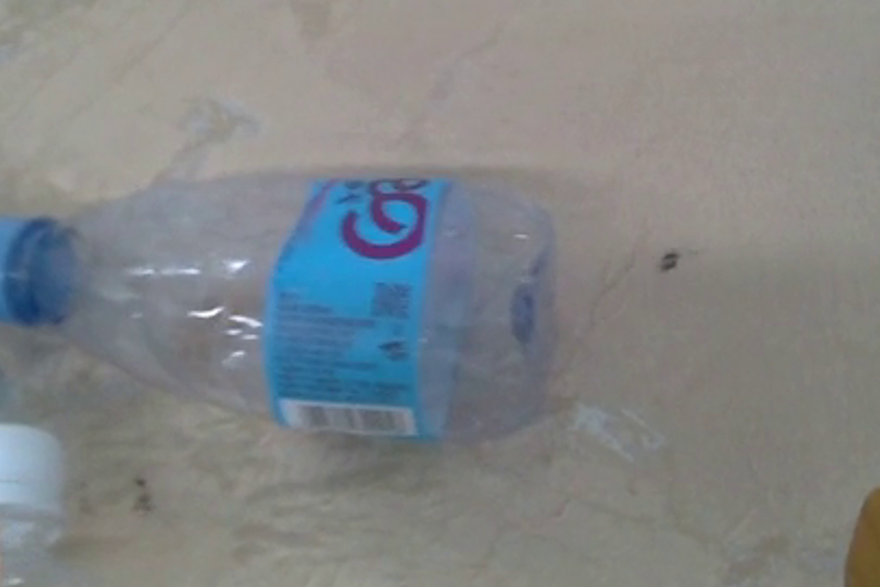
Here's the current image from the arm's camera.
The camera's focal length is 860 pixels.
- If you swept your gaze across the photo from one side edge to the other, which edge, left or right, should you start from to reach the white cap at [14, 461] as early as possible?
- Left
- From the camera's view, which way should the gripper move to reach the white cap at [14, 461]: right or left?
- Left
